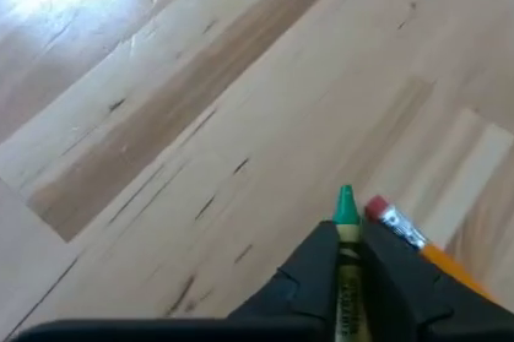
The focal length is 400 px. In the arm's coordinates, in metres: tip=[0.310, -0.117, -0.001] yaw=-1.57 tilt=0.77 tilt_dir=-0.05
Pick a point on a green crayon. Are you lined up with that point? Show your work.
Green crayon: at (347, 215)
Where the gripper would land if lowered straight down: (351, 244)
Error right in the picture: about -0.002 m
Error up in the picture: about 0.006 m
Picture right, in the arm's axes = (cos(yaw), sin(yaw)) = (cos(-1.57), sin(-1.57)) = (0.001, -1.000)
Picture up, in the arm's axes = (-sin(yaw), cos(yaw)) = (1.000, 0.001)
Move = error right * picture right + error up * picture up = -0.002 * (0.001, -1.000) + 0.006 * (1.000, 0.001) = (0.006, 0.002) m
New position = tip + move = (0.310, -0.117) + (0.006, 0.002) = (0.316, -0.115) m
Length of the move = sqrt(0.006^2 + 0.002^2) = 0.006 m
Lined up (within 0.02 m)? 0.006 < 0.02, so yes
